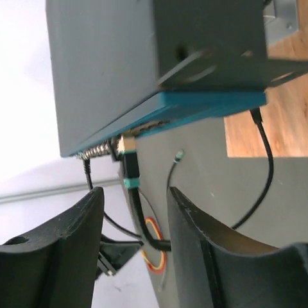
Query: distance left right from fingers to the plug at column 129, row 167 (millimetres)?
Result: left: 3
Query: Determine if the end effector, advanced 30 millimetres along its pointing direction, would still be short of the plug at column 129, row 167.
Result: No
